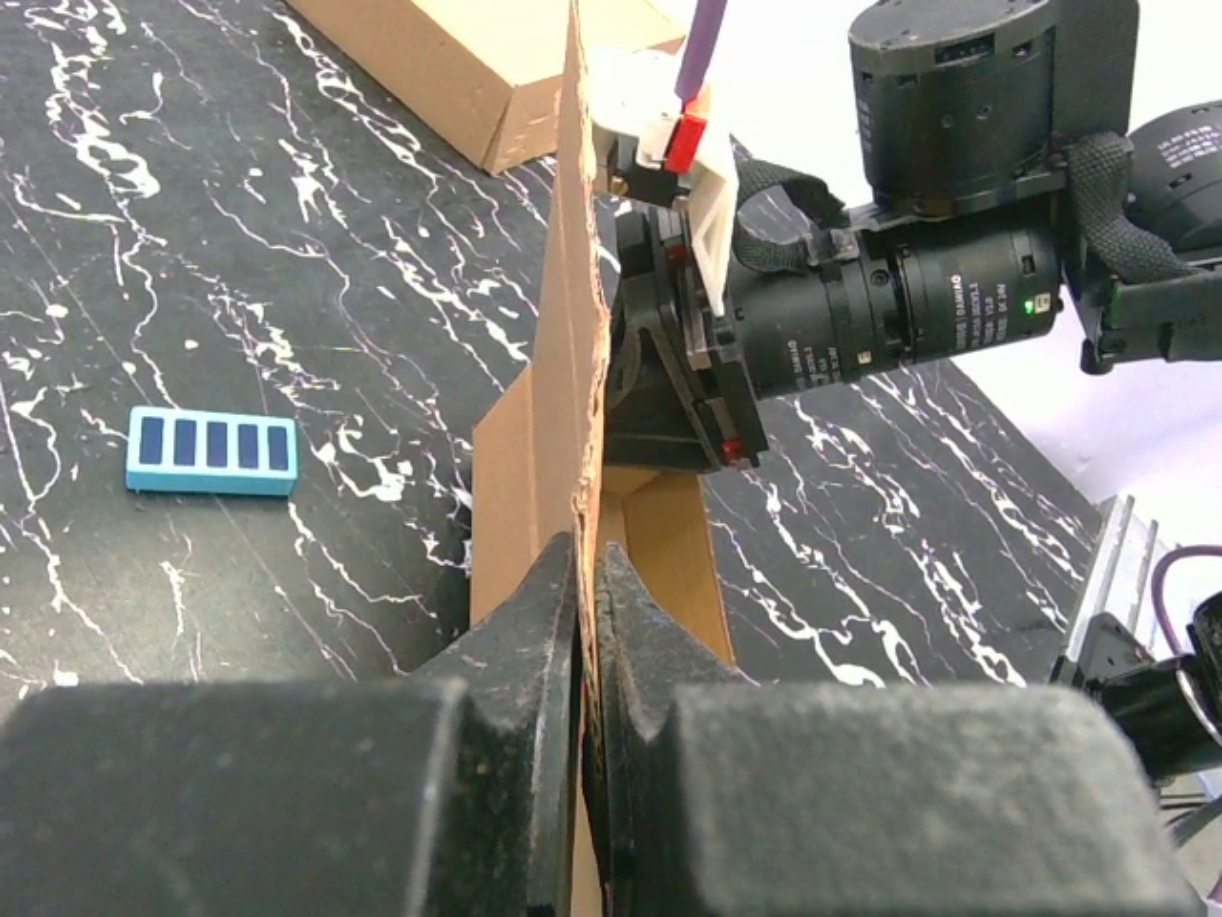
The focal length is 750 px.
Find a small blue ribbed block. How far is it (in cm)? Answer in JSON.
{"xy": [180, 449], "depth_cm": 27.5}
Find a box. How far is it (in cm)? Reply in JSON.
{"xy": [472, 65], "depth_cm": 44.7}
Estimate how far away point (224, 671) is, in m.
0.254
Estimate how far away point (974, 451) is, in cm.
59.4
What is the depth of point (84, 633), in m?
0.241
